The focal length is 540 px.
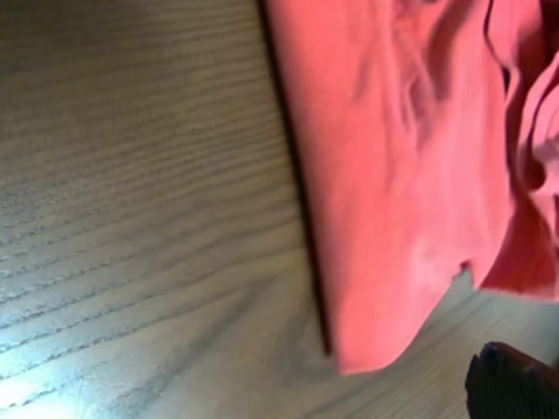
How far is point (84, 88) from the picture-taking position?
0.168m

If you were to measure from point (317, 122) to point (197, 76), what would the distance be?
0.055 m

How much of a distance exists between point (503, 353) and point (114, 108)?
13.7 centimetres

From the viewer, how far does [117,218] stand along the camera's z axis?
0.598ft

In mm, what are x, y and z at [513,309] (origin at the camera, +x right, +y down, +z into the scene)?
(157, 67, 387)

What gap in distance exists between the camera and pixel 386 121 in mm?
242

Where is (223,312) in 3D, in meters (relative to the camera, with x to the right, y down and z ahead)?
(-0.023, 0.042, 0.219)

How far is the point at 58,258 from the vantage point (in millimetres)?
170

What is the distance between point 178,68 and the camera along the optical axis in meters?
0.191

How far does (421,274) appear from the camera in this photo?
0.268 metres

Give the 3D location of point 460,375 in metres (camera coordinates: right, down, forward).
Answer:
(0.111, 0.102, 0.351)

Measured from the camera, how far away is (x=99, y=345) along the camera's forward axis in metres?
0.184

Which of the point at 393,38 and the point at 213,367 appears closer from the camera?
the point at 213,367

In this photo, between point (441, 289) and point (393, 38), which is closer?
point (393, 38)

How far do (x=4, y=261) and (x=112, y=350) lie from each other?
0.170 feet

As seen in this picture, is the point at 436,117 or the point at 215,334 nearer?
the point at 215,334

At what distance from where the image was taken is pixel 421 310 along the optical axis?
10.91 inches

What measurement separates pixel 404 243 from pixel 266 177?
76 millimetres

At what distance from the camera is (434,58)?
0.254 m

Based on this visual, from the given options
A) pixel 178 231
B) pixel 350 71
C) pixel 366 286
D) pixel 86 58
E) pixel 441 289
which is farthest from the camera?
pixel 441 289

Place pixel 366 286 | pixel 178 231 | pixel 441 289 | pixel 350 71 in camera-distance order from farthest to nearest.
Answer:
pixel 441 289 → pixel 366 286 → pixel 350 71 → pixel 178 231

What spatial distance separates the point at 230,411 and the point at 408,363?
0.123 metres
